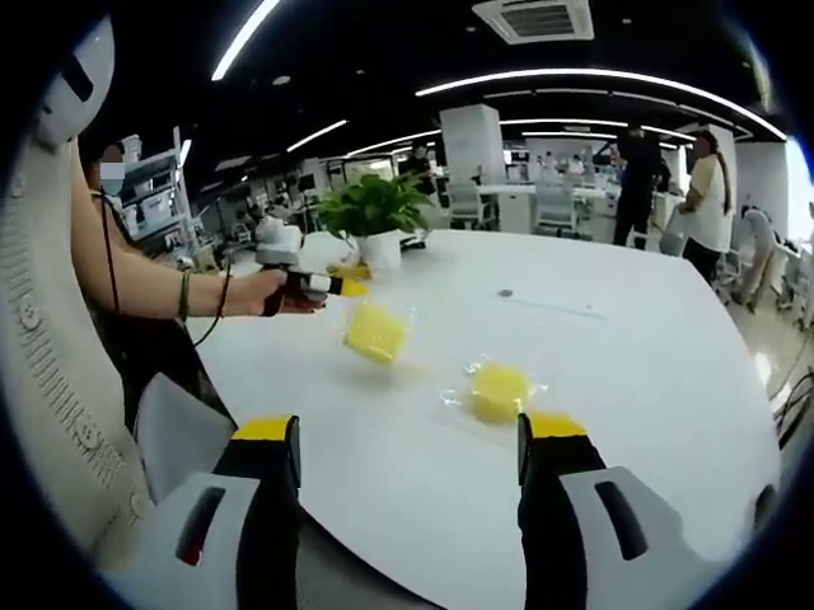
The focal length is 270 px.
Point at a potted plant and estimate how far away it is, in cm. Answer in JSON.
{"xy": [369, 212], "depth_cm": 73.6}
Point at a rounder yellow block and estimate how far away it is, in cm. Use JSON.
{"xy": [501, 388], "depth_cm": 32.3}
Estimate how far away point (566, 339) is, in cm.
43.3
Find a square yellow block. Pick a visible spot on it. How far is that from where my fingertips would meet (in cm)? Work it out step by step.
Where the fingertips would meet: at (431, 409), depth ≈ 12.8 cm
Square yellow block: at (377, 333), depth ≈ 40.8 cm
Forward = object depth − fingertip depth = 40.8 − 12.8 = 28.0 cm
Right of the fingertips ≈ -6.0 cm
Down from the fingertips ≈ -0.4 cm
Straight-line distance = √(forward² + right² + down²) = √(28.0² + (-6.0)² + (-0.4)²) = 28.6 cm
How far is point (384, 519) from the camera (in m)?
0.22
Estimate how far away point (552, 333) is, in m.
0.46
